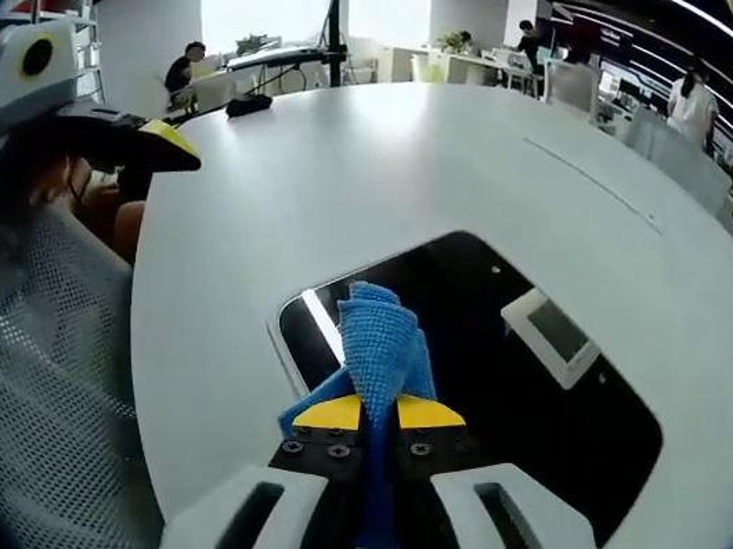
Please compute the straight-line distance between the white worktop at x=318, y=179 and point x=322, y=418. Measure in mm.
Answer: 242
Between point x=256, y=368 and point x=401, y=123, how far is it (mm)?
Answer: 414
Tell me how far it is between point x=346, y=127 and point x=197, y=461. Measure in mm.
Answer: 428
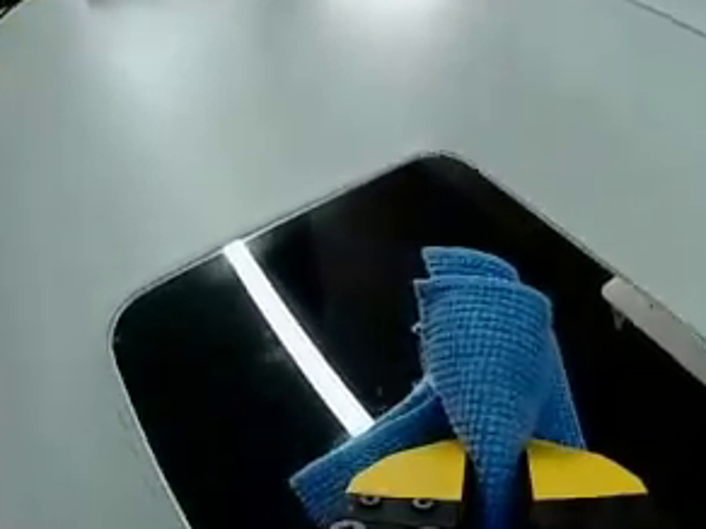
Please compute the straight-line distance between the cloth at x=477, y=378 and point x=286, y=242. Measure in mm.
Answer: 101
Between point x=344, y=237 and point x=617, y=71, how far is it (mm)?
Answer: 224
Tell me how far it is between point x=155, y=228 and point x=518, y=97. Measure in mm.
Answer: 195
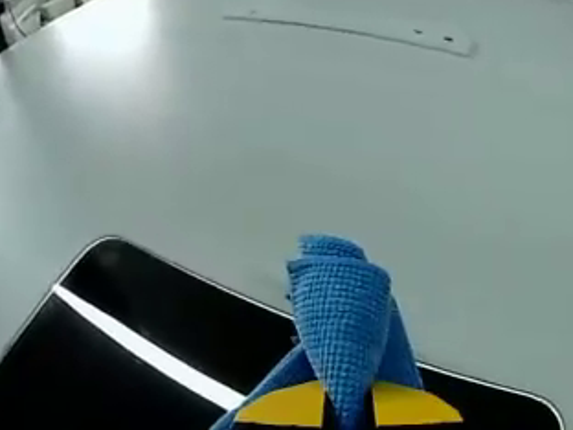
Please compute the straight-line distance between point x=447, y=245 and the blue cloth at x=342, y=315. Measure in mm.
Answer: 92
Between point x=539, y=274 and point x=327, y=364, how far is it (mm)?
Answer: 122
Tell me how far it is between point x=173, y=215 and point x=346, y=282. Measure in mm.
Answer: 121
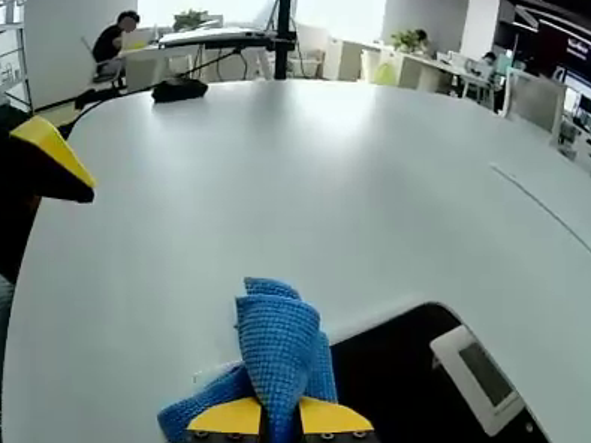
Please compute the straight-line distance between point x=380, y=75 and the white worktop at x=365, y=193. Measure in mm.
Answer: 4199
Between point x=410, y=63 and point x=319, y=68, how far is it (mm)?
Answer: 1705
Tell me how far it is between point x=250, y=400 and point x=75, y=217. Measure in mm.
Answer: 215
